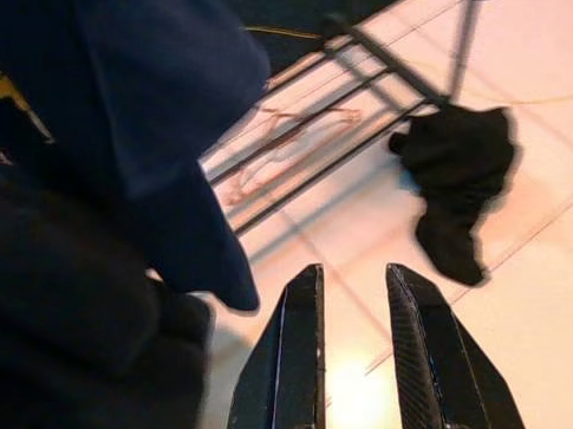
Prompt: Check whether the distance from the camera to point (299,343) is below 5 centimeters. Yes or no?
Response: No

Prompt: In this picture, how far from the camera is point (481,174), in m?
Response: 0.802 meters

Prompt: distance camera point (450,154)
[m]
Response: 0.816 meters

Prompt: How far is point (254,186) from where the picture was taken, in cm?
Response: 95.8 centimeters

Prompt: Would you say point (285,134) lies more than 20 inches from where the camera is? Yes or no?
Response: Yes

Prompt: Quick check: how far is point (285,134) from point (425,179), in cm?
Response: 30.6 centimeters

